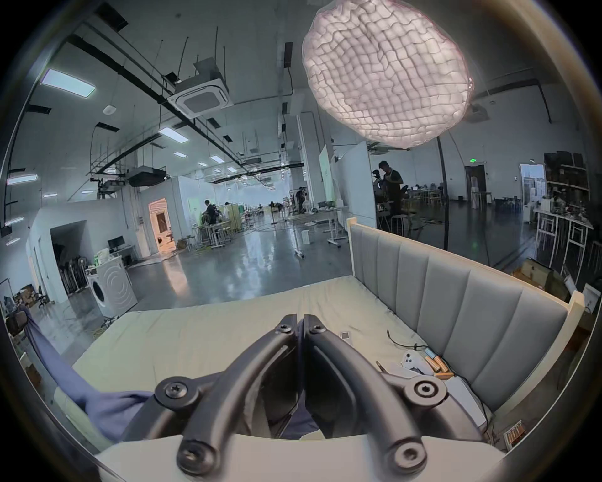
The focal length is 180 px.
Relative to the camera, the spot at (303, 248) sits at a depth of 380 cm.
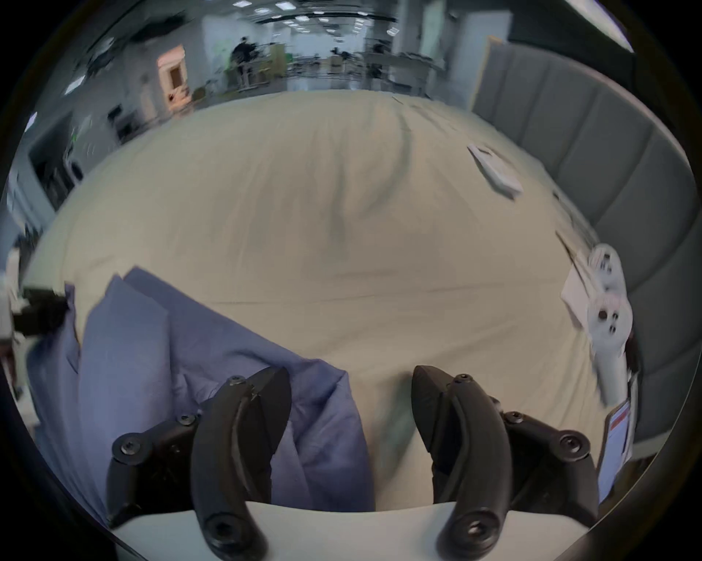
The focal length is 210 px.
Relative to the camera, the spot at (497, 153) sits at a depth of 28 cm.
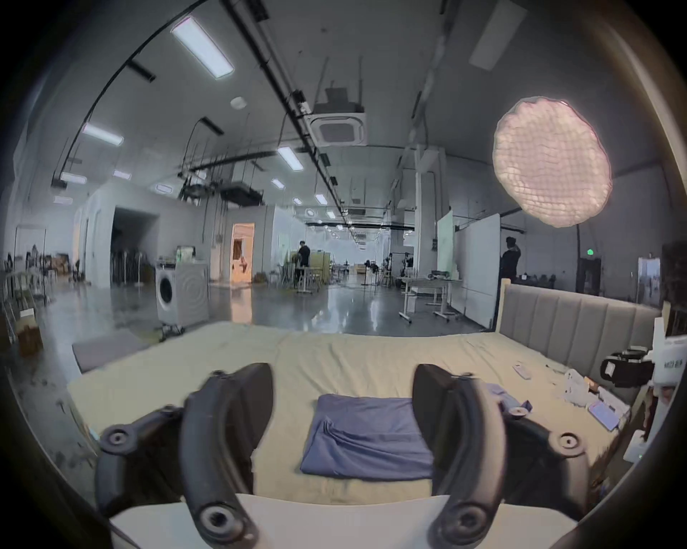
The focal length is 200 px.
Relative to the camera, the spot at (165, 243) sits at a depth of 508 cm.
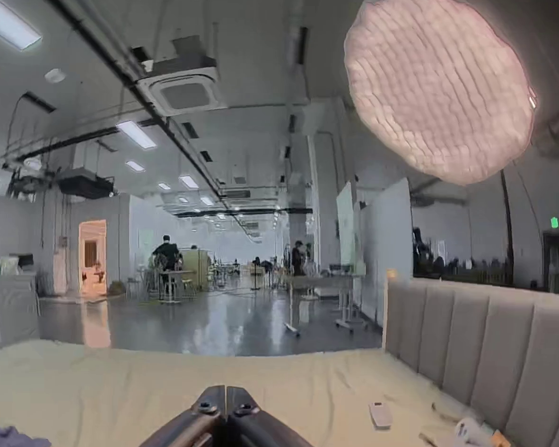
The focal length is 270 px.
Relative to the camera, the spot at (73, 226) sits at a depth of 650 cm.
